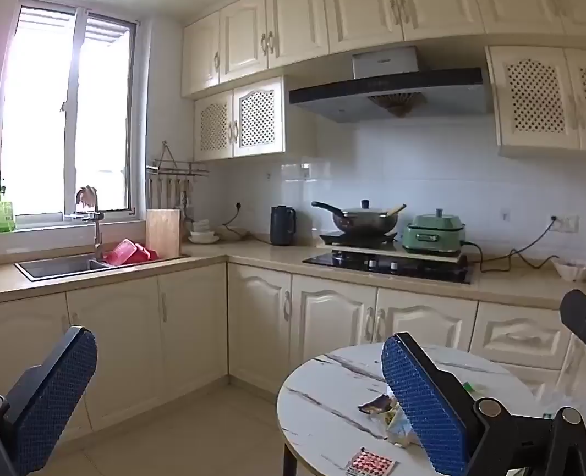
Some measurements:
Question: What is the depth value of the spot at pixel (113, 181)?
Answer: The spot at pixel (113, 181) sits about 1.919 metres away.

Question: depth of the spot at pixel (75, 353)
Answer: Roughly 0.089 metres from the viewpoint.

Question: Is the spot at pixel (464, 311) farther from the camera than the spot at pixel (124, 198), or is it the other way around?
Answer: I'd go with the spot at pixel (124, 198).

